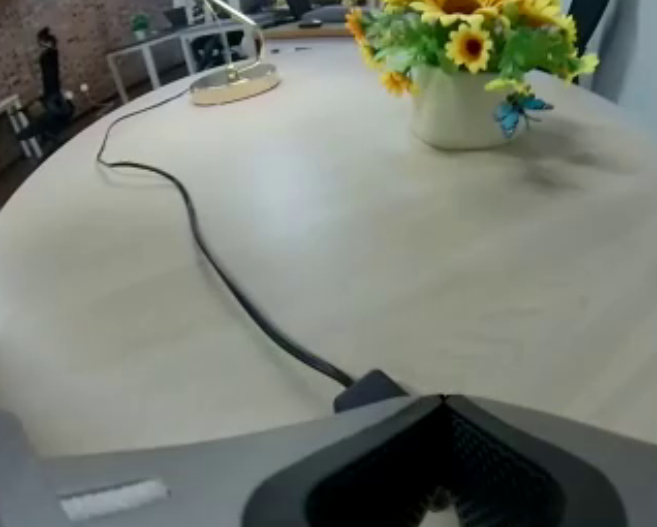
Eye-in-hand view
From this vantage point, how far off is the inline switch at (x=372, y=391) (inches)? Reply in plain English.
The estimated depth of the inline switch at (x=372, y=391) from the camera is 5.2 inches.

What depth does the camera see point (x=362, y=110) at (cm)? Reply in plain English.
The distance between the lens and point (x=362, y=110) is 35.9 centimetres.

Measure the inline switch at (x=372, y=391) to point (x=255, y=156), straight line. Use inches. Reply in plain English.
The distance separating the inline switch at (x=372, y=391) and point (x=255, y=156) is roughly 10.0 inches.

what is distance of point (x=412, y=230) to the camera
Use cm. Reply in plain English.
The camera sees point (x=412, y=230) at a depth of 19.6 centimetres.

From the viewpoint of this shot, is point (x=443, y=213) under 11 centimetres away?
nope

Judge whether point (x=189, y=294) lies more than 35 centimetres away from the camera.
nope

